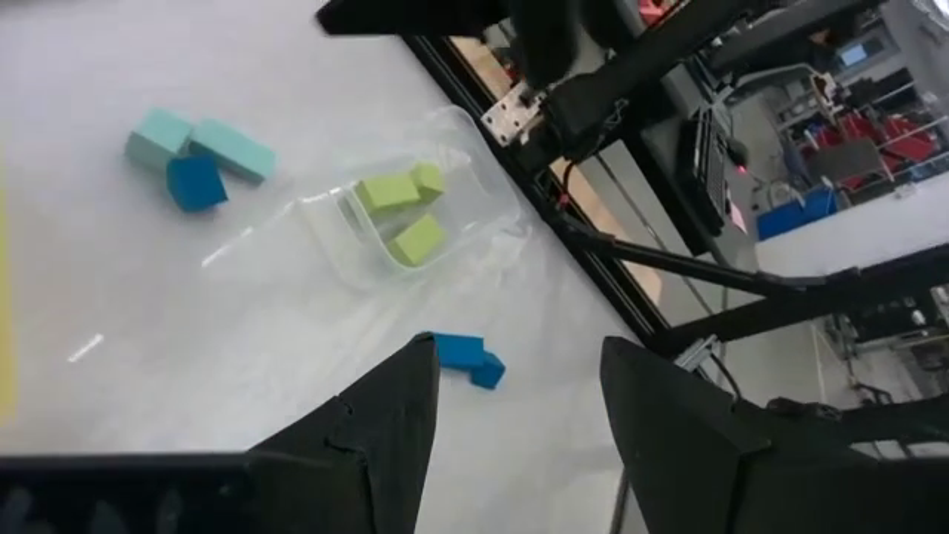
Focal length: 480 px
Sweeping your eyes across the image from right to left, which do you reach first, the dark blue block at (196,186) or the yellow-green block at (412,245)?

the yellow-green block

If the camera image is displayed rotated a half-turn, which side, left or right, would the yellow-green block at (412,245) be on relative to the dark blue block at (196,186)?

left

